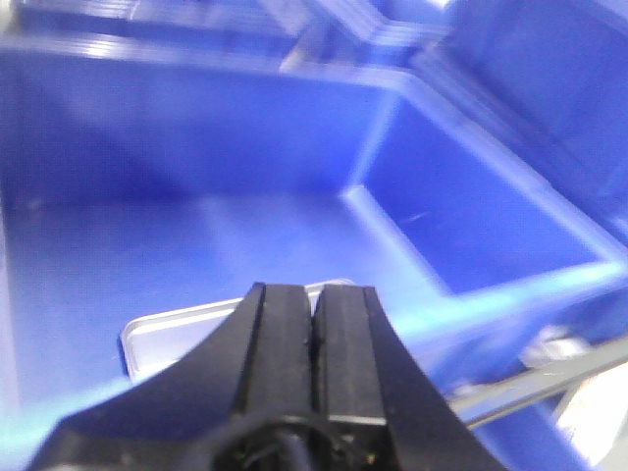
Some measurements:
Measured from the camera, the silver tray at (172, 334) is 42.0 centimetres away.
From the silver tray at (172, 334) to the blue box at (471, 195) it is 34.5 centimetres.
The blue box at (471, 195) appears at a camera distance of 53.7 centimetres.
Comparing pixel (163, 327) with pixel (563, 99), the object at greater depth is pixel (563, 99).
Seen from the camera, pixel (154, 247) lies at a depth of 49.3 centimetres.
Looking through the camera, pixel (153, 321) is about 42.4 centimetres away.
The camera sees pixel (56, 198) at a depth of 48.4 centimetres.
